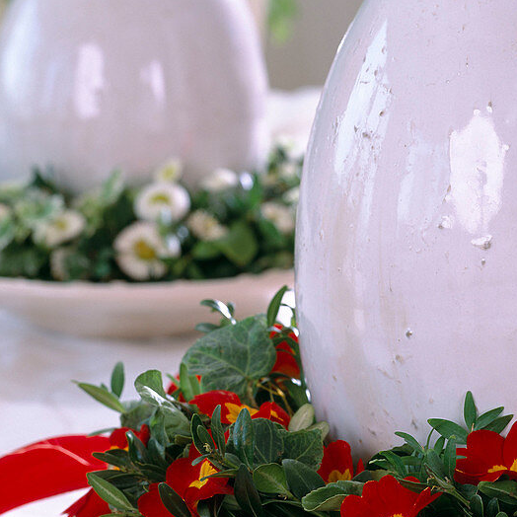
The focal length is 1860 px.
1. Estimate the small white flower at <144, 251>'s real width, not how big it looks in the image. (in meters)
Around 0.033 m, I'd say.
2. How far into the scene is the small white flower at <144, 251>, counting from the camera in meters?
I'd estimate 0.950 m.
